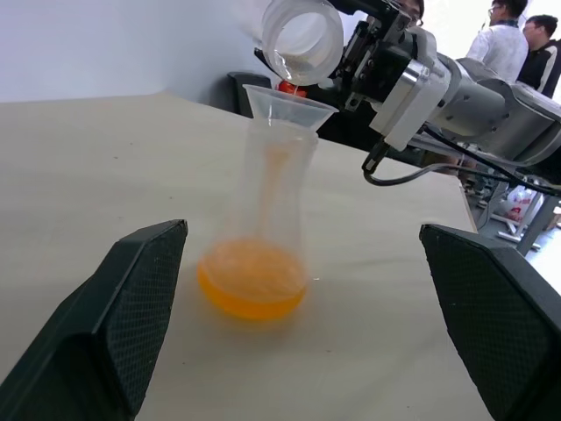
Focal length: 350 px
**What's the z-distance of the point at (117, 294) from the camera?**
About 6.2 centimeters.

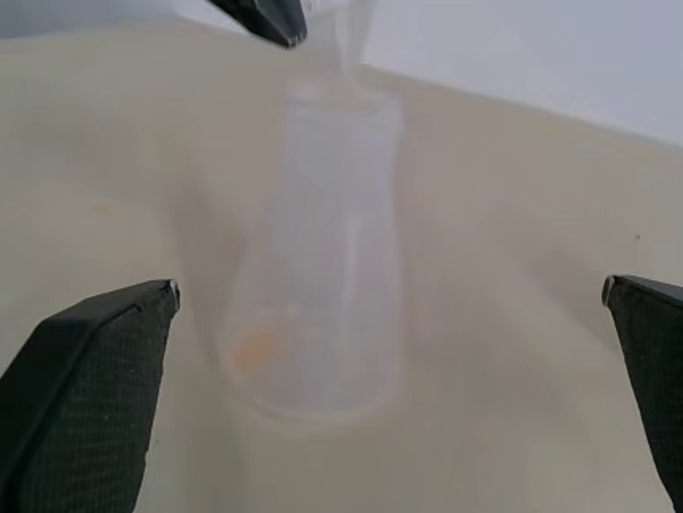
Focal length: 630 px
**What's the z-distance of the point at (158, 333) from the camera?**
About 9.5 centimeters.

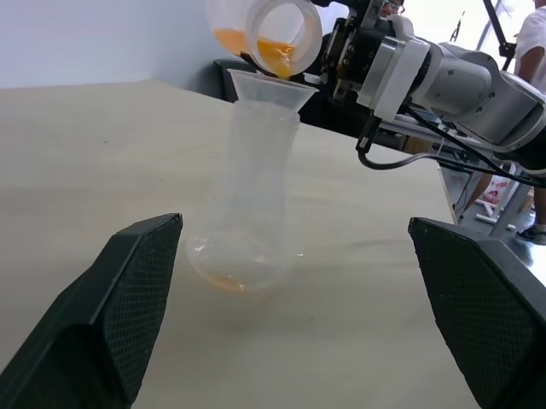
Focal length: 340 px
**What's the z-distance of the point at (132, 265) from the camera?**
About 6.8 centimeters.

